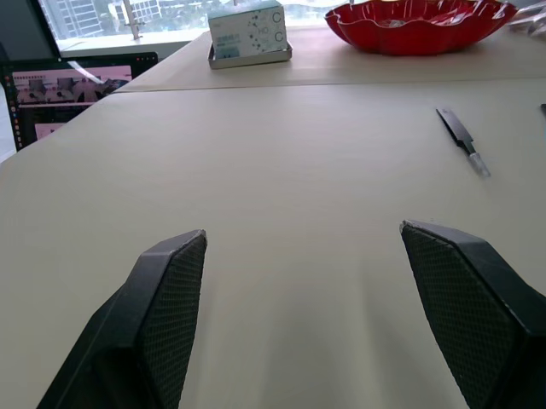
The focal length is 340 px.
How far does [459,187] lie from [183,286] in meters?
0.182

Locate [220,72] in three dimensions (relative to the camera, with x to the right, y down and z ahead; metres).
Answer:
(-0.072, -0.179, 0.453)

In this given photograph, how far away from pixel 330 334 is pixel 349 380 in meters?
0.019

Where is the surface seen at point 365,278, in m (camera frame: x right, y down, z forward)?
(0.041, 0.033, 0.149)

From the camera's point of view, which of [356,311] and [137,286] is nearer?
[137,286]

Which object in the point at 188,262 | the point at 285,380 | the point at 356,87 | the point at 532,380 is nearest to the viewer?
the point at 532,380

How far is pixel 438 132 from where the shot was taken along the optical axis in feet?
0.843

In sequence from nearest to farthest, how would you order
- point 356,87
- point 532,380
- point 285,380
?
point 532,380, point 285,380, point 356,87

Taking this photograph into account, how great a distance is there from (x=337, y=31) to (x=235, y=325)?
43.3 cm

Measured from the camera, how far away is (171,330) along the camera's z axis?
70 millimetres

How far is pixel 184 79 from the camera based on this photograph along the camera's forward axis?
1.425 ft

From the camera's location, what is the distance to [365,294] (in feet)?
0.469

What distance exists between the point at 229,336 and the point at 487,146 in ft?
0.718

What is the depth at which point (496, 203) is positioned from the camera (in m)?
0.184

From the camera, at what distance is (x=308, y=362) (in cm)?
12.2

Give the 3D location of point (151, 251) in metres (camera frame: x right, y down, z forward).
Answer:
(-0.029, 0.011, 0.078)

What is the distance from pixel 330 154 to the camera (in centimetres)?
24.4

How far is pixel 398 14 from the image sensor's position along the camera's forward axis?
53.5 cm

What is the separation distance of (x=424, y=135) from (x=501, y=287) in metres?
0.218

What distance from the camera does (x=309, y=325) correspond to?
13.4cm

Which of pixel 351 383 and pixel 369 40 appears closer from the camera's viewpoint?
pixel 351 383

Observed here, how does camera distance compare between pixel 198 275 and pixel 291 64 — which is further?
pixel 291 64
